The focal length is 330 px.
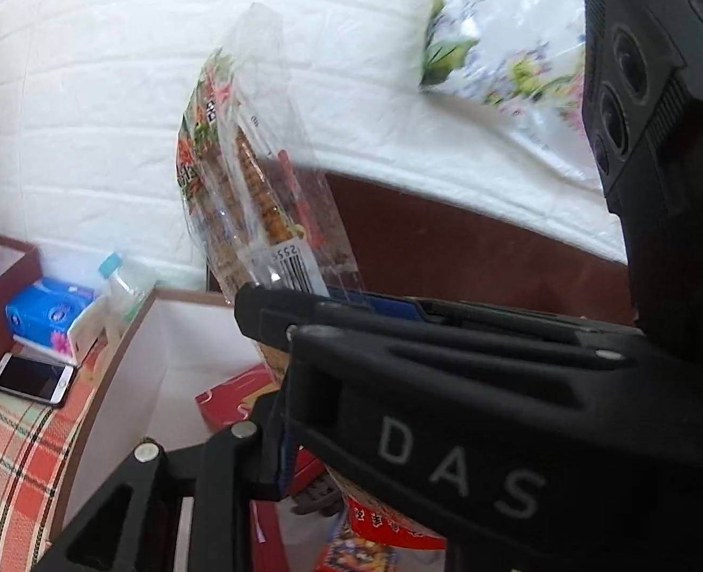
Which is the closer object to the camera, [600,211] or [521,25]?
[521,25]

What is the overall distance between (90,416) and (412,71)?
1.349ft

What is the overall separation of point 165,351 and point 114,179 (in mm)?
206

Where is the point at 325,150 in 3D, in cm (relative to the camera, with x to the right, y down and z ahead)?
(-2.7, -14.0, 32.1)

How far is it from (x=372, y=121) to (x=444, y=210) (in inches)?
4.91

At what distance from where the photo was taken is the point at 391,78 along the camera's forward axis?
291 mm

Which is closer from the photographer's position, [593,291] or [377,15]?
[377,15]

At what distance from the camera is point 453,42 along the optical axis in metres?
0.23

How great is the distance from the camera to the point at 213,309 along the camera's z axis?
325 millimetres

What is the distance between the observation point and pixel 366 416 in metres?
0.05

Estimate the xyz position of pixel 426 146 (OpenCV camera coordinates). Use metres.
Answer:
(0.083, -0.153, 0.333)

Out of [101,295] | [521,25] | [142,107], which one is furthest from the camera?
[101,295]

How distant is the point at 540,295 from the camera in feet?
1.40

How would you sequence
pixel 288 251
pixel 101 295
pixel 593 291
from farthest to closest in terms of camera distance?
pixel 593 291
pixel 101 295
pixel 288 251

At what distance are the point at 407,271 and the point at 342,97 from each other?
20.6cm

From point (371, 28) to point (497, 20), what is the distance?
0.419ft

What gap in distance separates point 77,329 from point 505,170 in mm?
554

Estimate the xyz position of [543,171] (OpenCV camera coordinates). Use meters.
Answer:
(0.253, -0.150, 0.363)

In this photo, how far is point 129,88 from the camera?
0.799 ft

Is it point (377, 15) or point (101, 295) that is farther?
point (101, 295)

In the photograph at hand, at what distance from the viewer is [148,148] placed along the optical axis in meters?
0.28

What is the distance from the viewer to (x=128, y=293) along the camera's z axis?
320 mm

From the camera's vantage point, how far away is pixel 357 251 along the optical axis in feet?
1.18
